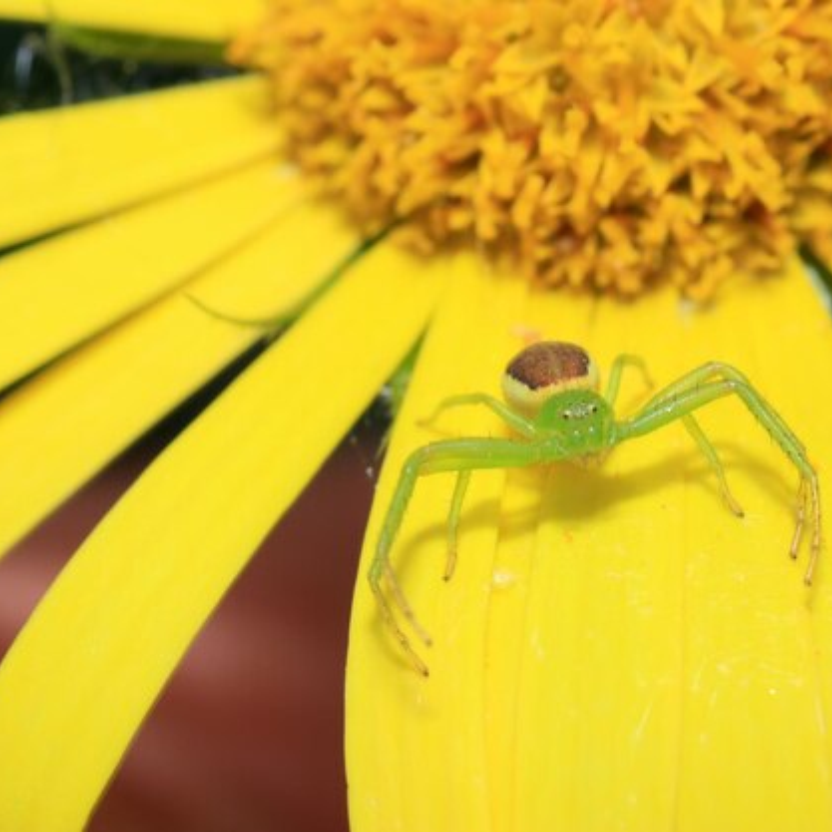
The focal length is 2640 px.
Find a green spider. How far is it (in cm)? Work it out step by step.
Position in the image: (575, 437)
Edges: (396, 493), (763, 398)
Size in pixels = sqrt((763 - 396)^2 + (493 - 398)^2) = 379 px
Physical size ≈ 1.2 cm
Distance = focal length * physical size / size in pixels = 2640 * 1.2 / 379 = 8.4 cm
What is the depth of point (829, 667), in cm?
8.0
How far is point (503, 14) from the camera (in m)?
0.090
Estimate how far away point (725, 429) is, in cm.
8.7
